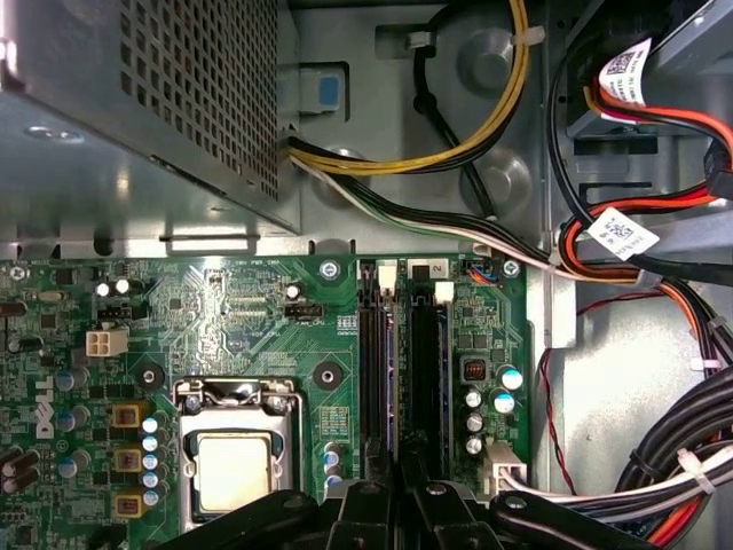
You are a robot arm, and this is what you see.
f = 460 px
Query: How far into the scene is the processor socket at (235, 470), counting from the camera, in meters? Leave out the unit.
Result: 0.181
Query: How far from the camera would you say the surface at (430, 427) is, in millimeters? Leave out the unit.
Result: 170
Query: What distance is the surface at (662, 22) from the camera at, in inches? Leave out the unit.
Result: 4.6
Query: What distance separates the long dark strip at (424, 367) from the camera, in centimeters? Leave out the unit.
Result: 17.2
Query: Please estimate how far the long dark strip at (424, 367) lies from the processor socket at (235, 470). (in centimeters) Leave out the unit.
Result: 8.6
